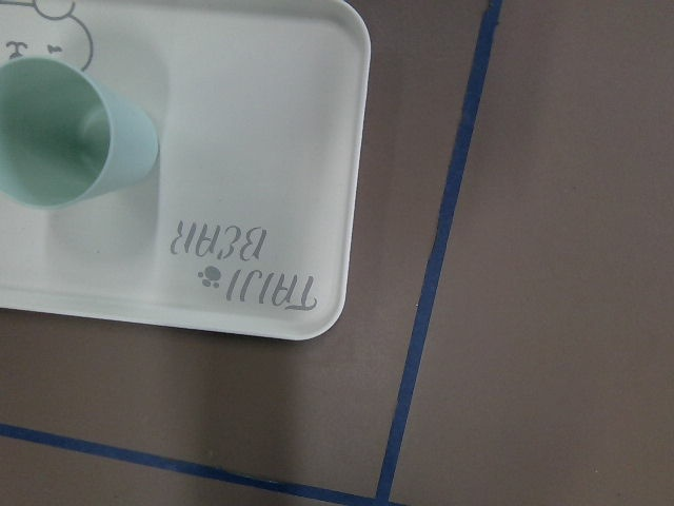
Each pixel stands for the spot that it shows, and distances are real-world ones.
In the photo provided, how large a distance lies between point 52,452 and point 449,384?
301 millimetres

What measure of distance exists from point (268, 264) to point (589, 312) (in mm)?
222

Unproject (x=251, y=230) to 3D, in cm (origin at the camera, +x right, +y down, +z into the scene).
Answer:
(-5.9, -1.4, 33.2)

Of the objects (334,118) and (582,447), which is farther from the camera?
(582,447)

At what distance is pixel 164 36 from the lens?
31.5 centimetres

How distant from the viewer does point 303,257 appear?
1.094 feet

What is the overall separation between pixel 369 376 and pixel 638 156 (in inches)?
9.12

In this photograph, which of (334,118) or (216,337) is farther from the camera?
(216,337)

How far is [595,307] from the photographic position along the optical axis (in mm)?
332

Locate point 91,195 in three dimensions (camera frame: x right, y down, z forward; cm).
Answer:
(-13.2, -3.0, 26.1)

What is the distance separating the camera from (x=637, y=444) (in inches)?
13.63

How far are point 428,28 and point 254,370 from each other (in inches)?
10.15

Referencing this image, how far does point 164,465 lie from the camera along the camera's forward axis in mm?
365

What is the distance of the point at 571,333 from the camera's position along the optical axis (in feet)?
1.100

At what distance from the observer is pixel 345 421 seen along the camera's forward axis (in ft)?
1.158

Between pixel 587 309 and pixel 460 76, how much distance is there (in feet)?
0.585

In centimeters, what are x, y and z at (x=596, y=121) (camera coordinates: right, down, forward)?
(16.6, -8.3, 31.3)

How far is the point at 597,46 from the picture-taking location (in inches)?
12.04

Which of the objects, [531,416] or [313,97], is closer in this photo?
[313,97]

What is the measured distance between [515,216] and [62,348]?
333 millimetres

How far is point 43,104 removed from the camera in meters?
0.284
